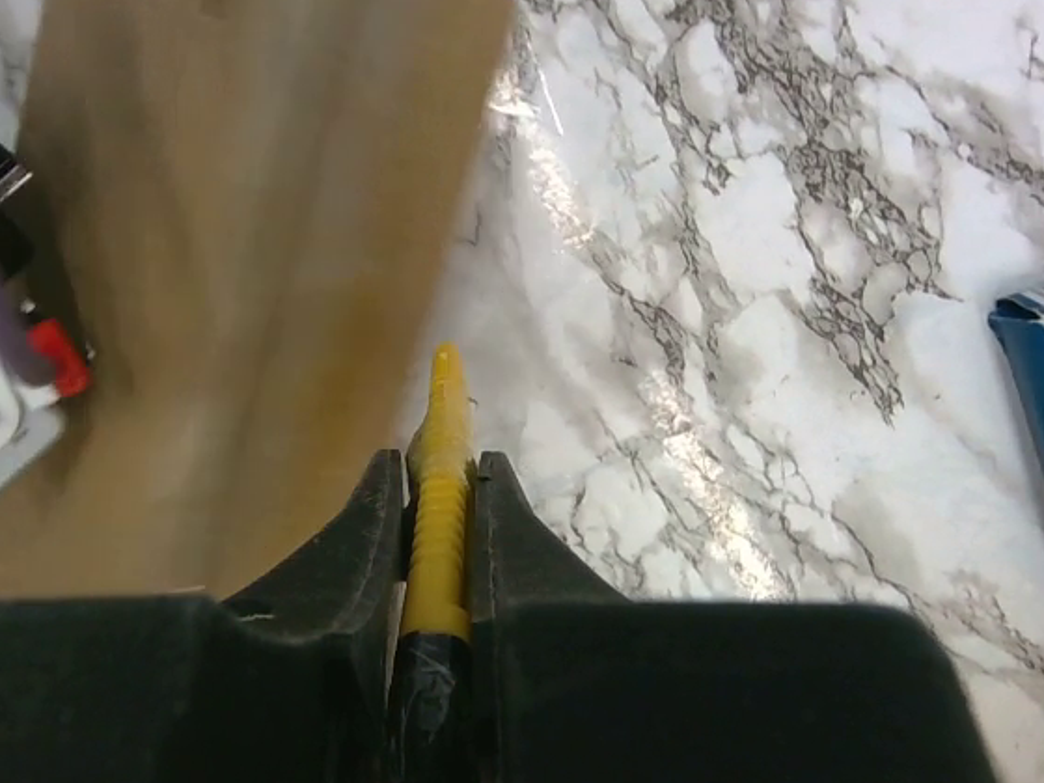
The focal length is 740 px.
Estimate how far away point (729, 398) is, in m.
0.316
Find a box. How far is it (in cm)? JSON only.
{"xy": [252, 116], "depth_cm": 17.5}
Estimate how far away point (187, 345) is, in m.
0.193
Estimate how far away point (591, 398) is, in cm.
32.1
